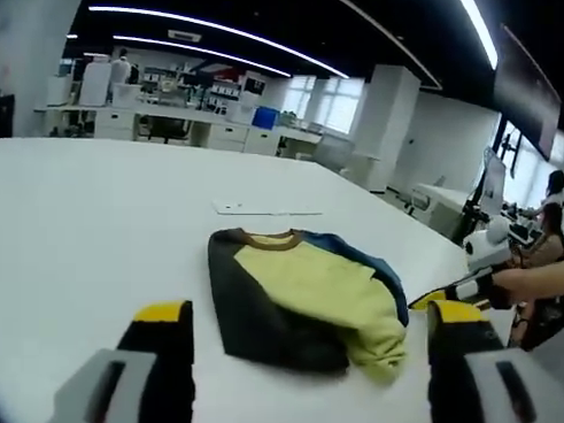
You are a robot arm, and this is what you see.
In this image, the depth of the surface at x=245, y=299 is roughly 26.0 centimetres.
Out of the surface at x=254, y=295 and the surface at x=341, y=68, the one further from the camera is the surface at x=341, y=68.
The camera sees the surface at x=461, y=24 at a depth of 169.6 centimetres.
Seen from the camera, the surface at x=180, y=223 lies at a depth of 43.0 centimetres.
